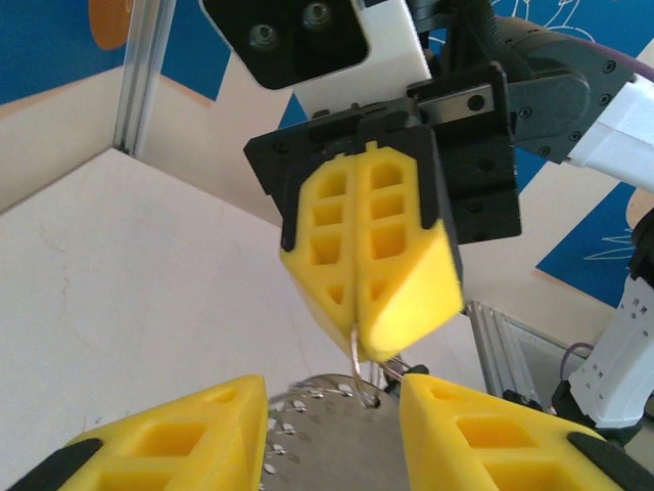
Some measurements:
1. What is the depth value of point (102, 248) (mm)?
506 mm.
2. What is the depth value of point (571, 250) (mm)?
735 mm.
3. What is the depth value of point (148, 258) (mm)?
527 mm.
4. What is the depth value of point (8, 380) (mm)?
353 mm.
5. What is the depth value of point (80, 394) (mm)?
370 mm.
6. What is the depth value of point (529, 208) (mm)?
702 mm.
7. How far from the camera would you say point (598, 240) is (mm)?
718 mm.
